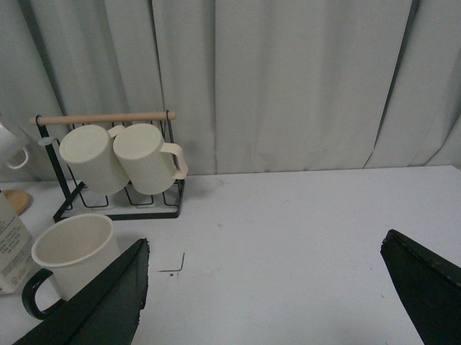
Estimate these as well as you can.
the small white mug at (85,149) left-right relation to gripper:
Left
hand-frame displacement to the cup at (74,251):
Left by 0.229 metres, down by 0.223 metres and forward by 0.218 metres
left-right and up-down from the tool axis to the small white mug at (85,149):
Left by 0.226 metres and down by 0.109 metres
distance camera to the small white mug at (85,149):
0.425 metres
